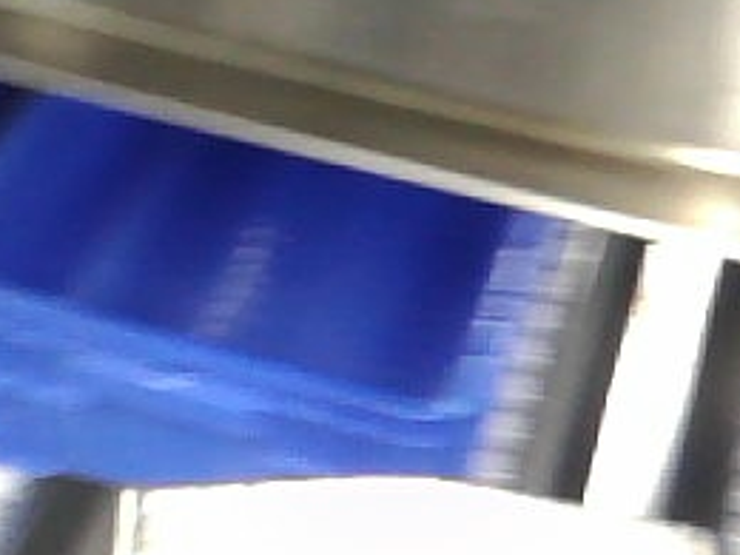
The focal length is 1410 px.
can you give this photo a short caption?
a blurry close-up of something glossy and blue under a pale edge.

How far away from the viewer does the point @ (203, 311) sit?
It's roughly 88.8 centimeters from the lens.

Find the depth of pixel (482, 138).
It's 39.0 centimeters away.

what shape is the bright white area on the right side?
it's a long, slanted strip.

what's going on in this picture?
it's a blurry, tilted close-up of a shiny blue surface below a greyish-beige band, with bright white areas at the bottom and right.

